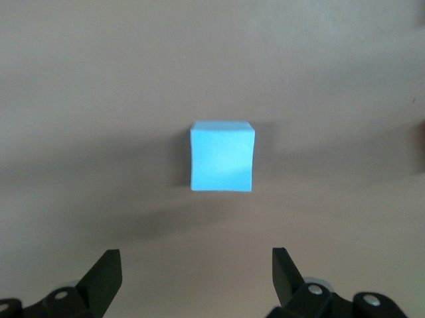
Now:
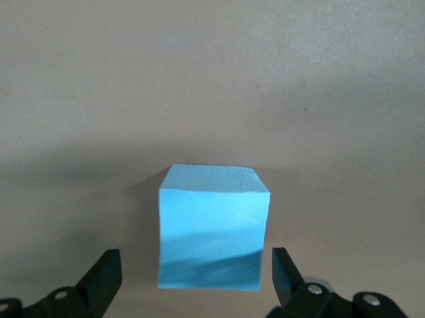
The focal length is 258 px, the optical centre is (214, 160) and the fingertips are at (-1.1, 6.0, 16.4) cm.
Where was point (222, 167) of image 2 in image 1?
[228, 121]
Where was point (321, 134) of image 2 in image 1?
[294, 97]
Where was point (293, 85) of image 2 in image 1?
[273, 65]
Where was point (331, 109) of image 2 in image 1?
[300, 80]
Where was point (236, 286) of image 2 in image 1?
[236, 187]
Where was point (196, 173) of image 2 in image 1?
[211, 123]
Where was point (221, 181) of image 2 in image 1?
[226, 126]
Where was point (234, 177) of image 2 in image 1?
[235, 125]
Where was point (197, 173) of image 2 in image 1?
[211, 123]
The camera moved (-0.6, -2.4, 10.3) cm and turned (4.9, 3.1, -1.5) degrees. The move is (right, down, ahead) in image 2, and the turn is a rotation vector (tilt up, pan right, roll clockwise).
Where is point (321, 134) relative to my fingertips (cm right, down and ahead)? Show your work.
In image 1: (294, 97)
Lens distortion: small
Without the rotation = (294, 97) rotated by (-4.9, -3.1, 1.5) degrees = (279, 123)
Disparity in x = 279 − 321 = -42 px
Pixels from centre = 279 − 214 = 65 px
Depth = (focal length × move right − pixels from centre × move ahead) / disparity = (258 × (-0.6) − 65 × 10.3) / (-42) = (-154.8 − 669.5) / (-42) = -824.3 / (-42) = 19.6 cm
Right of the camera = (x − centre x) × depth / focal length = (321 − 214) × 19.6 / 258 = 8.1 cm
Down from the camera = (y − centre y) × depth / focal length = (134 − 160) × 19.6 / 258 = -2.0 cm
Offset = (right, down, depth) − fingertips = (8.1, -2.0, 19.6) − (-1.1, 6.0, 16.4) = (9.2, -8.0, 3.2) cm
Would closing now pinch that exact spot? no
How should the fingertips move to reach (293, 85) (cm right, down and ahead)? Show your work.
In image 1: (273, 65)
Lens distortion: small
Without the rotation = (273, 65) rotated by (-4.9, -3.1, 1.5) degrees = (259, 92)
Disparity in x = 259 − 293 = -34 px
Pixels from centre = 259 − 214 = 45 px
Depth = (focal length × move right − pixels from centre × move ahead) / disparity = (258 × (-0.6) − 45 × 10.3) / (-34) = (-154.8 − 463.5) / (-34) = -618.3 / (-34) = 18.2 cm
Right of the camera = (x − centre x) × depth / focal length = (293 − 214) × 18.2 / 258 = 5.6 cm
Down from the camera = (y − centre y) × depth / focal length = (85 − 160) × 18.2 / 258 = -5.3 cm
Offset = (right, down, depth) − fingertips = (5.6, -5.3, 18.2) − (-1.1, 6.0, 16.4) = (6.7, -11.3, 1.8) cm
Would closing now pinch that exact spot? no
